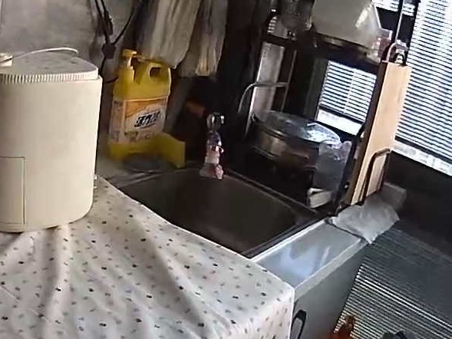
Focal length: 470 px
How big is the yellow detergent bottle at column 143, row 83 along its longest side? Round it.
0.22 m
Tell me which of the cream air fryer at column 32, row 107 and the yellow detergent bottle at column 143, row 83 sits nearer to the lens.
the cream air fryer
